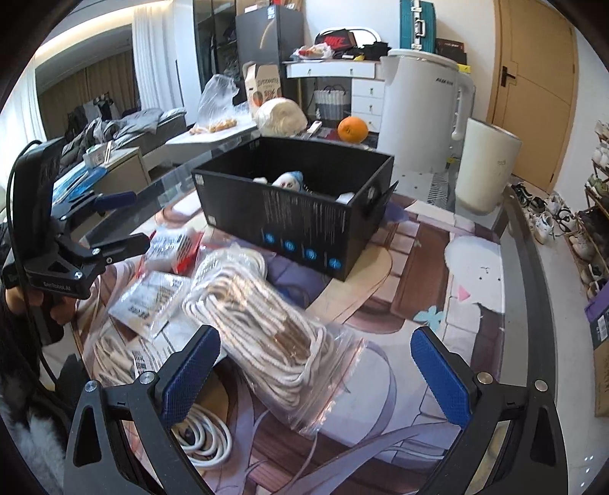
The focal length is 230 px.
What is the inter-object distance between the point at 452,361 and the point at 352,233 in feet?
0.36

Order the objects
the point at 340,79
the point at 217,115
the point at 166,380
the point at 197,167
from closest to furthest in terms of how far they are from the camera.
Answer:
the point at 166,380 → the point at 197,167 → the point at 217,115 → the point at 340,79

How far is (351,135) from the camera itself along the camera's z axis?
43.1 cm

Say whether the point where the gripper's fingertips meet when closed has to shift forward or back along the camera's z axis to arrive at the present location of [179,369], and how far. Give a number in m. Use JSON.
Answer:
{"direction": "back", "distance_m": 0.060}

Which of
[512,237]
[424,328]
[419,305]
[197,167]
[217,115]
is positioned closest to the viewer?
[424,328]

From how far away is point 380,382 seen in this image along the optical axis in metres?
0.14

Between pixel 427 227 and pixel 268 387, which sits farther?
pixel 427 227

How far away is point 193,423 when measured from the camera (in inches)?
4.23

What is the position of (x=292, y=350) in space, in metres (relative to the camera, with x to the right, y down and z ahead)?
(-0.014, 0.053, 0.134)

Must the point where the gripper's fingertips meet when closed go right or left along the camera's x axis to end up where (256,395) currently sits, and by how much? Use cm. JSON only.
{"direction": "left", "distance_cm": 3.9}

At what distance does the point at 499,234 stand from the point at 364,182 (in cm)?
20.2

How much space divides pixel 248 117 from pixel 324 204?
131.6cm

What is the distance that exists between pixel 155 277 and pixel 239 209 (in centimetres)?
10.3

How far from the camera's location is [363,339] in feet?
0.52

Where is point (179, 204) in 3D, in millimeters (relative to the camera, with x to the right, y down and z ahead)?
(-203, -88, 298)

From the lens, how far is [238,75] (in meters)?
1.85

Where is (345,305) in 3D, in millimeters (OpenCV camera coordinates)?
(23, 32, 180)

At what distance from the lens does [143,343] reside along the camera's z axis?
0.13 metres

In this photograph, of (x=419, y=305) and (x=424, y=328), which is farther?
(x=419, y=305)

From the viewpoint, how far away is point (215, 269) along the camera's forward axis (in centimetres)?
14.7

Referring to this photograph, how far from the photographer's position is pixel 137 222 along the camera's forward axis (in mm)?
279

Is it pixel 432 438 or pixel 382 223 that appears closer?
pixel 432 438

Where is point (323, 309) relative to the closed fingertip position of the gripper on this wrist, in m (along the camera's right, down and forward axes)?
(0.005, -0.001, 0.048)

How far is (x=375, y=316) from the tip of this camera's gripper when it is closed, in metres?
0.06

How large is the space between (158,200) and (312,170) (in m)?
0.27

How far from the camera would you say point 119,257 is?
0.13 m

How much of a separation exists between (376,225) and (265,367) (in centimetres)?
17.3
